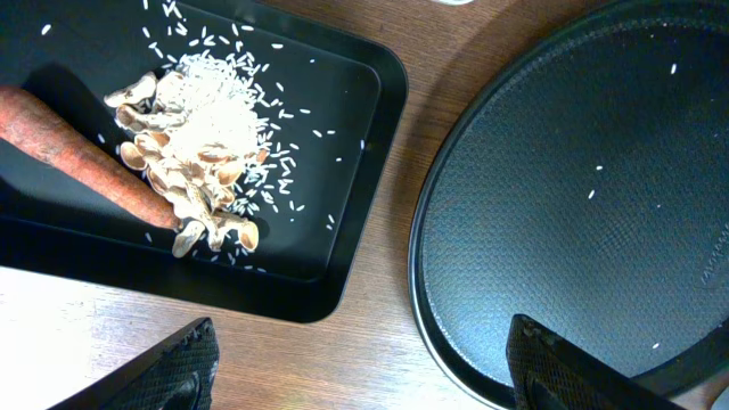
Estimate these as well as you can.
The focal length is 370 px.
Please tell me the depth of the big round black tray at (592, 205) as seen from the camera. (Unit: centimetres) approximately 29.5 cm
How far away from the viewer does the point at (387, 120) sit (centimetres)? approximately 23.8 cm
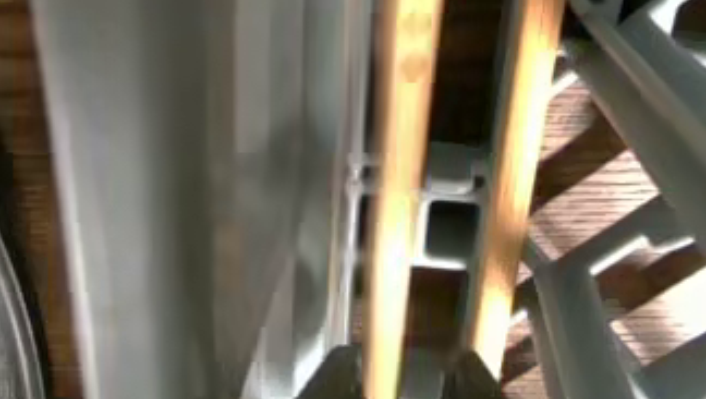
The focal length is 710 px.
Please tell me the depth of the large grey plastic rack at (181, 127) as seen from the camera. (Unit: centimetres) approximately 4.6 cm
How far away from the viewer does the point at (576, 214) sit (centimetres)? approximately 15.8 cm
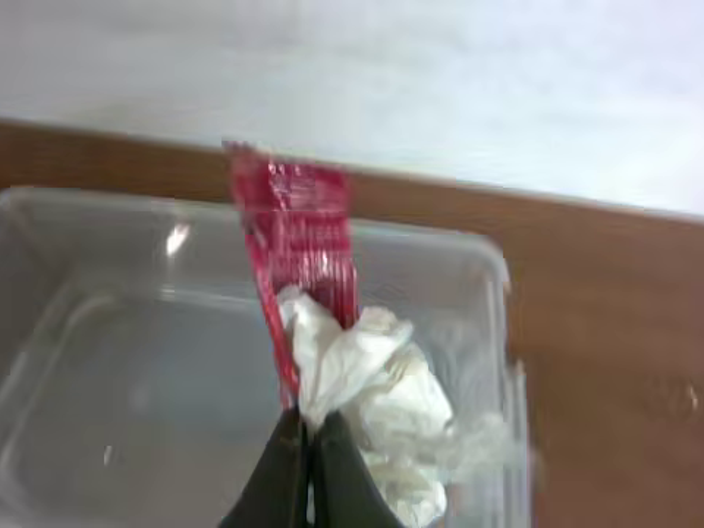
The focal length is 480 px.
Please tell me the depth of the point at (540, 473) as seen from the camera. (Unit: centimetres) approximately 31.3 cm
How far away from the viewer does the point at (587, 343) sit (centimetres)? approximately 36.5 cm
